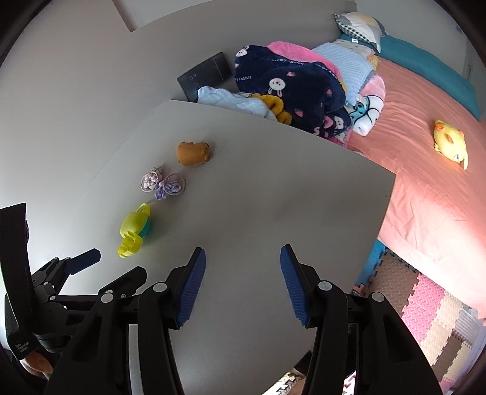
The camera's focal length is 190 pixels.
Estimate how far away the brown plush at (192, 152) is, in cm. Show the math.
True span: about 3.2 cm
Edge pixels: (192, 166), (193, 142)
Apparent span = sqrt((193 - 192)^2 + (166 - 142)^2) = 24 px
Distance = focal length * true span / apparent span = 190 * 3.2 / 24 = 25.3 cm
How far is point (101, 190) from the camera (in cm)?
30.1
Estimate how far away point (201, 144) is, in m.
0.239
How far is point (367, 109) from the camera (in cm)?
48.9
